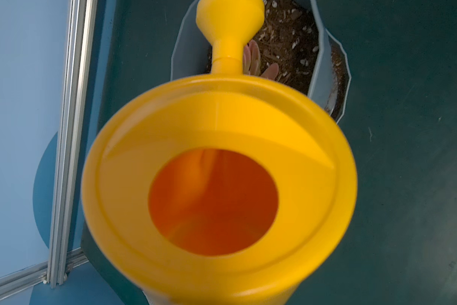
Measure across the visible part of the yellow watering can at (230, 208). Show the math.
Actual size ≈ 8.0 cm
Edges: (112, 117), (313, 271)
Size in pixels = √((313 - 112)² + (271 - 117)²) = 253 px
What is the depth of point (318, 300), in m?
0.336
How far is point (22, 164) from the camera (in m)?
0.502
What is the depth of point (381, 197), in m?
0.272
